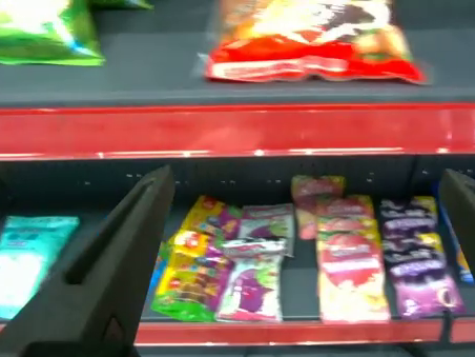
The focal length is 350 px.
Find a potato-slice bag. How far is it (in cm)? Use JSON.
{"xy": [310, 43], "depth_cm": 27.3}
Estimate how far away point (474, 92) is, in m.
0.268
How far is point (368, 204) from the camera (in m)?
0.712
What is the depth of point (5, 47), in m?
0.306
